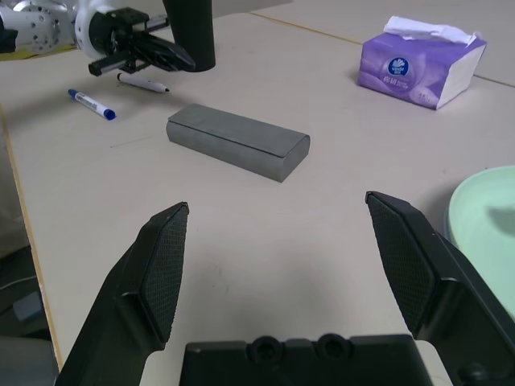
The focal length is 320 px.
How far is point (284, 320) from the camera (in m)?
0.203
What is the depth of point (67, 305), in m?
0.221
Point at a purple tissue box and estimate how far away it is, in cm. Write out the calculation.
Location: (424, 72)
Endpoints: (360, 68), (472, 75)
Size in the image = sqrt((472 - 360)^2 + (75 - 68)^2) = 112 px
Real size: about 14.2 cm
Depth = focal length * real size / size in the image = 320 * 14.2 / 112 = 40.6 cm
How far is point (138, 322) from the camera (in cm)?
8.5
